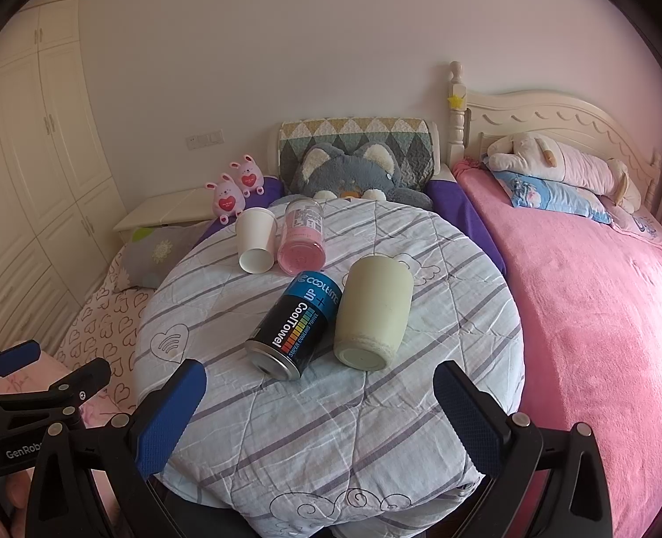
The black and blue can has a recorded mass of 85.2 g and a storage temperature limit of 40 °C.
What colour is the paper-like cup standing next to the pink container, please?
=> The cup is white.
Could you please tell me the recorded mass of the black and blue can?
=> The recorded mass of the black and blue can is 85.2 g.
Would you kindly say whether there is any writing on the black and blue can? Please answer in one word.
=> Yes
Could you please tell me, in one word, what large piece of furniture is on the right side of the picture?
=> Bed
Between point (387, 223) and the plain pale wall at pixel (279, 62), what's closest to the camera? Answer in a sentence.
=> Point (387, 223) is nearer.
